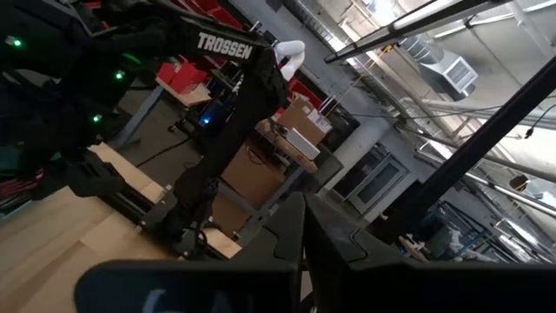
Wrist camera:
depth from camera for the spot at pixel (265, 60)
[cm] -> approximately 45 cm
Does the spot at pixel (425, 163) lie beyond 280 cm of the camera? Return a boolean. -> true
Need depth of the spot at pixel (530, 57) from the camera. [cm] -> approximately 287 cm
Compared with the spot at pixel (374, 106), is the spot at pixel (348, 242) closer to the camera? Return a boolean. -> true
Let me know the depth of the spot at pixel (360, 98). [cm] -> approximately 525 cm
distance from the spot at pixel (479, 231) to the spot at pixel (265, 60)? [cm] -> approximately 610 cm
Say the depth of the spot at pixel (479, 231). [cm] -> approximately 509 cm
